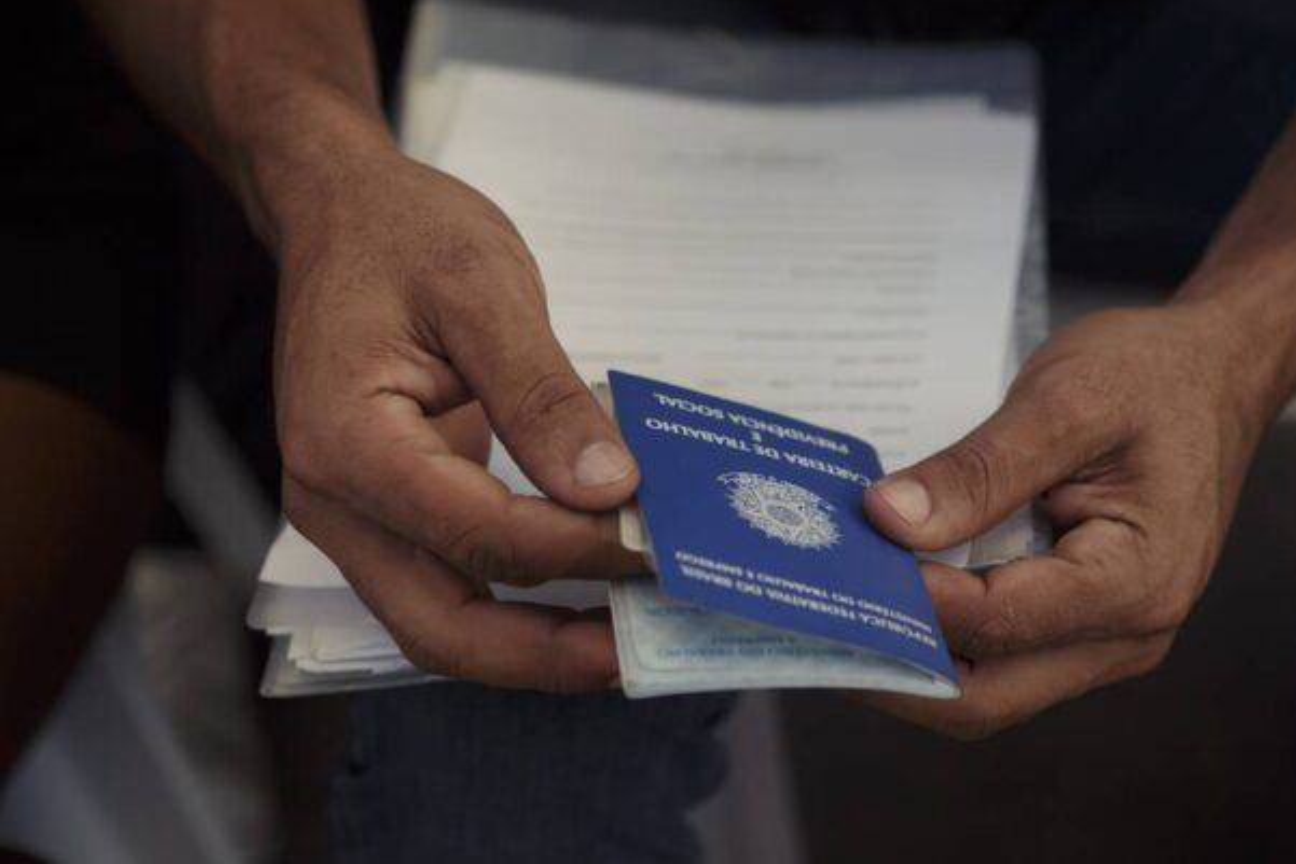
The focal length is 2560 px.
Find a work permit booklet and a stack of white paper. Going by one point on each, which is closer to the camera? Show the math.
Work permit booklet: at (760, 556), depth ≈ 69.6 cm
Stack of white paper: at (723, 276), depth ≈ 88.7 cm
Compare the depths: 69.6 < 88.7
Answer: work permit booklet
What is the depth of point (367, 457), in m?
0.73
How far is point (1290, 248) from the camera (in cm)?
89.0
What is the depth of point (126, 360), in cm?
97.9
